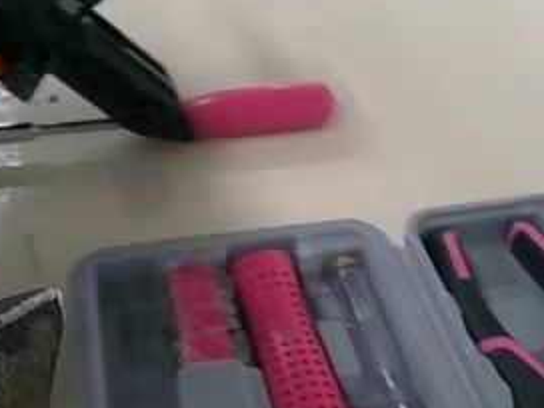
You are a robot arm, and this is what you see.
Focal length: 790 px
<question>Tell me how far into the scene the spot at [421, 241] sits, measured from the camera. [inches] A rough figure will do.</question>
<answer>12in</answer>
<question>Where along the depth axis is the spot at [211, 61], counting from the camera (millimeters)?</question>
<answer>430mm</answer>
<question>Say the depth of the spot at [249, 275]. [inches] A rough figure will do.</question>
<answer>11in</answer>
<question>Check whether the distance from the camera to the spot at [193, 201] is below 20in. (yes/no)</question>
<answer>yes</answer>
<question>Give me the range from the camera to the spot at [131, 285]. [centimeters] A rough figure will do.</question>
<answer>29cm</answer>
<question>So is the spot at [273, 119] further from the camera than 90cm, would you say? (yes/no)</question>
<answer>no</answer>
